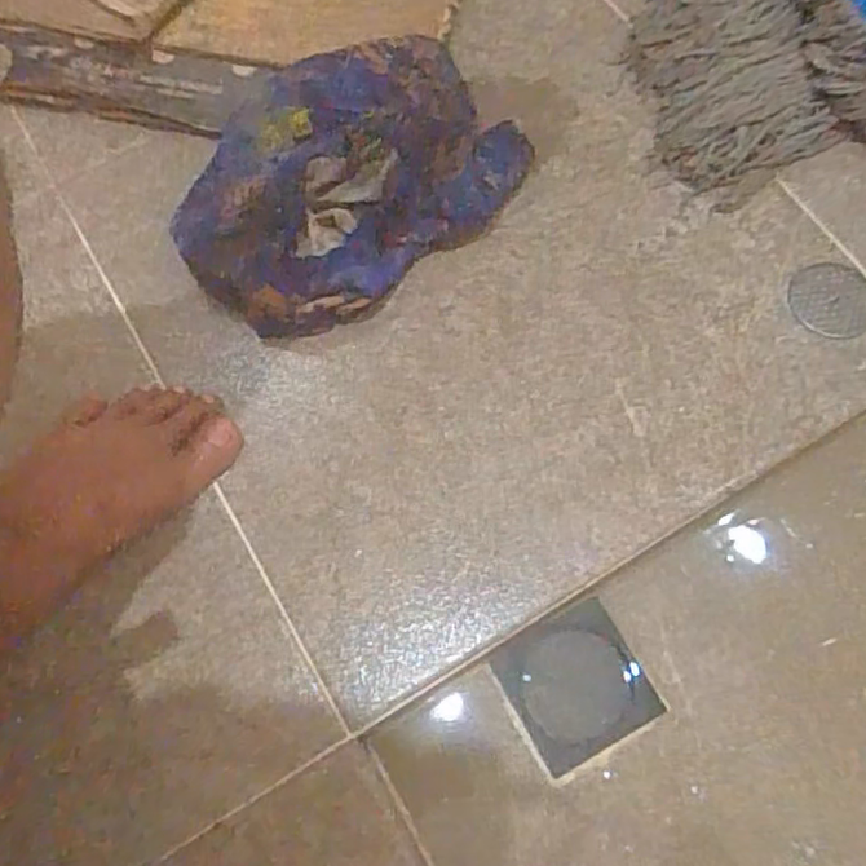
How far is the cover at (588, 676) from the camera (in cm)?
60.9
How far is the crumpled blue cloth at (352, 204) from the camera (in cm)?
63.9
